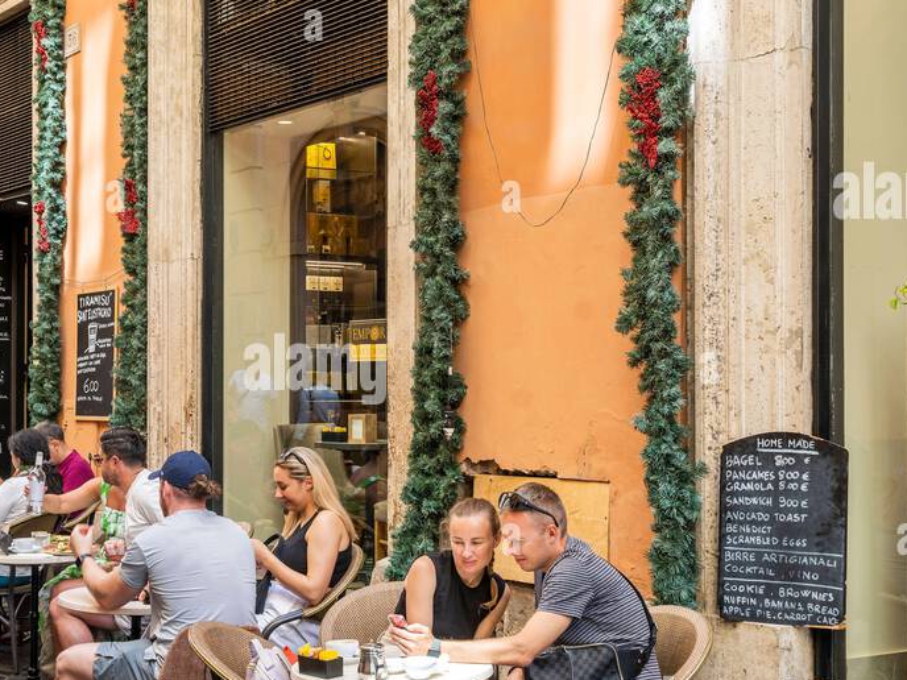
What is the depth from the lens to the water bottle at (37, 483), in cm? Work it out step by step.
Opposite edges: (39, 452), (34, 514)
Actual size parallel to the image plane ≈ 35.5 cm
Size in the image = √((39 − 34)² + (514 − 452)²) = 62 px
Focal length ≈ 1360 px
Depth = focal length × actual size ÷ size in the image = 1360 × 35.5 ÷ 62 = 778.7 cm
